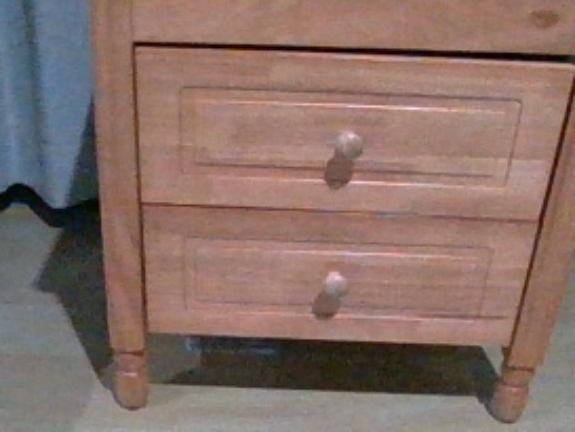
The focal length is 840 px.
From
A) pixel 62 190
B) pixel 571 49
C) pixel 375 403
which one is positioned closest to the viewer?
pixel 571 49

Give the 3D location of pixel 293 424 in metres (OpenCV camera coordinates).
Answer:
(0.007, 0.224, 0.885)

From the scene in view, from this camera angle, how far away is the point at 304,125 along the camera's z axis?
2.412 ft

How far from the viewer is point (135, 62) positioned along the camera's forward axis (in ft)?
2.329

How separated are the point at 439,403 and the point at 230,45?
467mm

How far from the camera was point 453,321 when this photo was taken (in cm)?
81.5

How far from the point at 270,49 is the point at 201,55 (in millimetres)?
57

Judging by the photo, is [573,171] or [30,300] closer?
[573,171]

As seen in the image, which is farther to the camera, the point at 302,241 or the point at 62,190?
the point at 62,190

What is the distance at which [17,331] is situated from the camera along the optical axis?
1014 millimetres

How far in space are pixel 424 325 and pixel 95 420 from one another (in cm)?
35.9

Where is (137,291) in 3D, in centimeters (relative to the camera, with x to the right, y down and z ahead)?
(-14.2, 7.2, 79.1)

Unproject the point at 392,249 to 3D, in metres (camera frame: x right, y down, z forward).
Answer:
(0.096, 0.032, 0.784)

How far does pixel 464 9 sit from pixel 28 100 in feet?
2.157

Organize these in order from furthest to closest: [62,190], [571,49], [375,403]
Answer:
1. [62,190]
2. [375,403]
3. [571,49]

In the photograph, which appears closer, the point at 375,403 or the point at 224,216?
the point at 224,216

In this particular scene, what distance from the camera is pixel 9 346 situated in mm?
984

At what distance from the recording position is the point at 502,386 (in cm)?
86.0

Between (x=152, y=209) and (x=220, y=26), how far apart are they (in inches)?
6.89

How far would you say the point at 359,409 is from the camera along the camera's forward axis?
915mm

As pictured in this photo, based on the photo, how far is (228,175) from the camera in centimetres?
75.3

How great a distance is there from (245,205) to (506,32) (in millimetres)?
259

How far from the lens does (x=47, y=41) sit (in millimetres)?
1065
